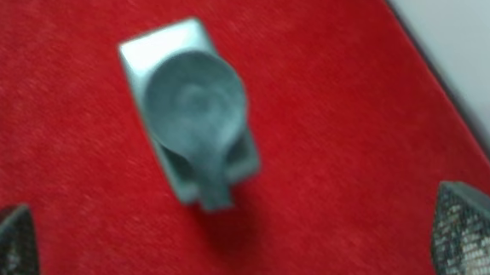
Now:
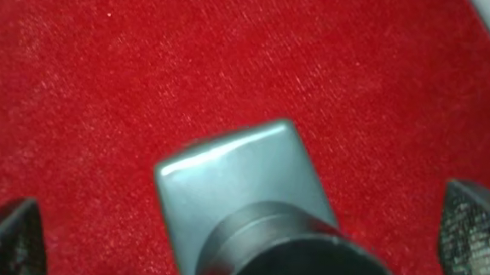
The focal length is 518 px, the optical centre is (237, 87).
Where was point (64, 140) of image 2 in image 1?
[59, 71]
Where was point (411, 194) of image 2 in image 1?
[315, 102]
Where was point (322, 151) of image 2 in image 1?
[250, 74]
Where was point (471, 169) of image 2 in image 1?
[360, 83]
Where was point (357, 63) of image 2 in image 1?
[276, 9]
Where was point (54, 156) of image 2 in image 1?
[52, 82]
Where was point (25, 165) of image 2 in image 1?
[31, 89]
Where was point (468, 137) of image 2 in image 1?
[357, 60]
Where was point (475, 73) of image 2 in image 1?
[363, 14]
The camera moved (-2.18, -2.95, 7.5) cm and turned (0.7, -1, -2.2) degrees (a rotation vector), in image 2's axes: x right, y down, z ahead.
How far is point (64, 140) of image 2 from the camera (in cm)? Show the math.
Same point in image 1: (59, 71)
Lens distortion: small
Without the rotation = (59, 71) rotated by (-0.7, 1, 2.2) degrees = (70, 71)
Parallax in y = 71 - 140 = -69 px
Pixels from centre = 71 - 87 = -16 px
Depth = (focal length * move down - pixels from centre * move ahead) / parallax = (518 * (-2.95) - (-16) * 7.5) / (-69) = (-1528.1 - (-120)) / (-69) = -1408.1 / (-69) = 20.4 cm
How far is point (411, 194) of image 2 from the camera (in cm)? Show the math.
Same point in image 1: (315, 102)
Lens distortion: small
Without the rotation = (315, 102) rotated by (-0.7, 1, 2.2) degrees = (324, 112)
Parallax in x = 324 - 411 = -87 px
Pixels from centre = 324 - 237 = 87 px
Depth = (focal length * move right - pixels from centre * move ahead) / parallax = (518 * (-2.18) - 87 * 7.5) / (-87) = (-1129.24 - 652.5) / (-87) = -1781.74 / (-87) = 20.5 cm
